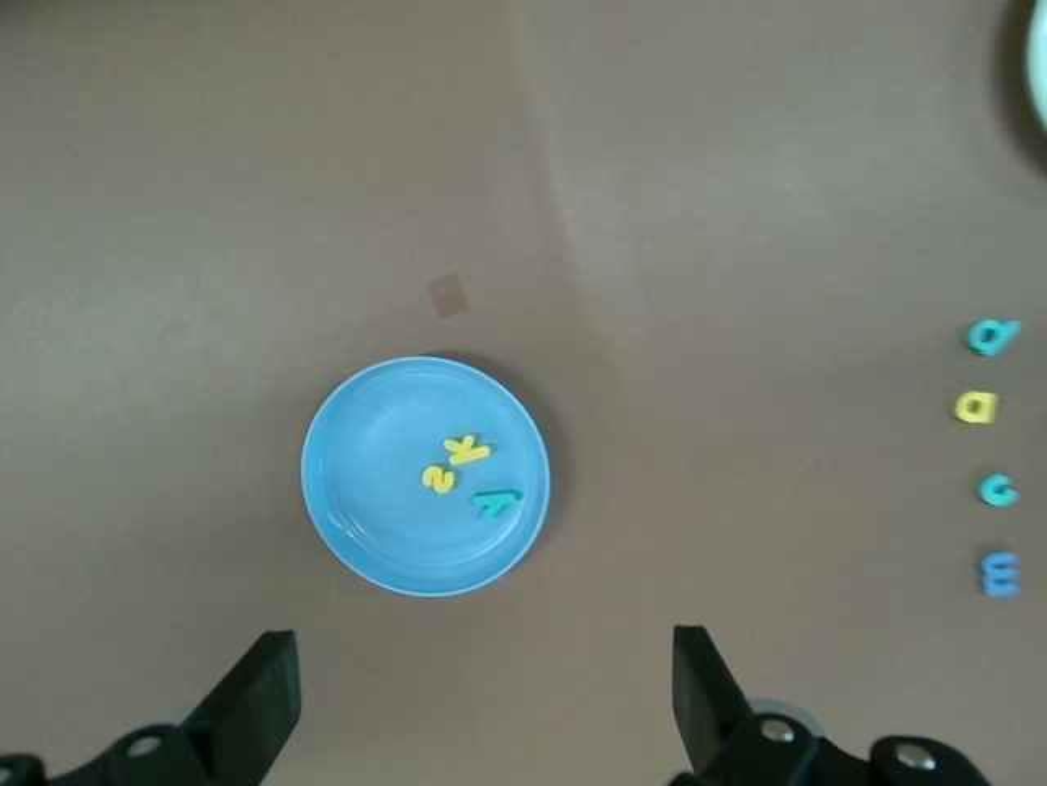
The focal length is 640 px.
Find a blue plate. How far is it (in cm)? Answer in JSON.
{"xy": [413, 539], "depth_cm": 53.1}
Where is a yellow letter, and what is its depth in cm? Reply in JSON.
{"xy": [975, 408], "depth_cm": 48.8}
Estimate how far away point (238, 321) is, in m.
0.508
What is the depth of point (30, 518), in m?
0.551
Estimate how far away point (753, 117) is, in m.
0.460
